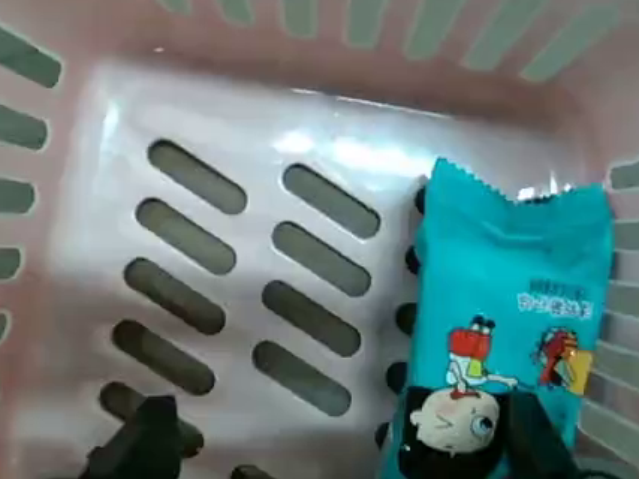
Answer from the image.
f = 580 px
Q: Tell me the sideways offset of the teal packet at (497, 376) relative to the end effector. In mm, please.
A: right: 38 mm
